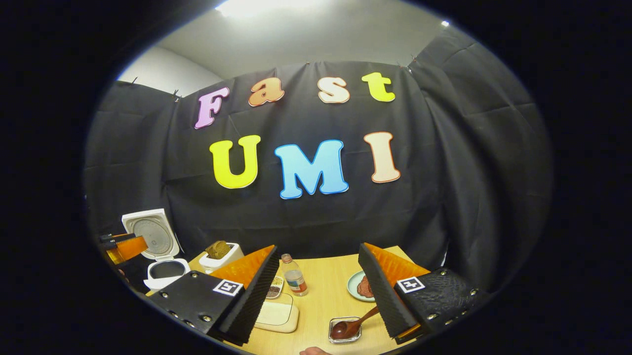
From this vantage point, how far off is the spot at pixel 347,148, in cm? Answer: 80.7
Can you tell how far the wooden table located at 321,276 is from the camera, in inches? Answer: 21.5
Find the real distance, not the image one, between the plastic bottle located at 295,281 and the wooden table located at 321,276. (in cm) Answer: 18.8
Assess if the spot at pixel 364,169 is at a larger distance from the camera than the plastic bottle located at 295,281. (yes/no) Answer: Yes
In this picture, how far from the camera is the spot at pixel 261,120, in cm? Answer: 80.3
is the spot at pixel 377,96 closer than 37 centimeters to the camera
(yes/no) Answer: No
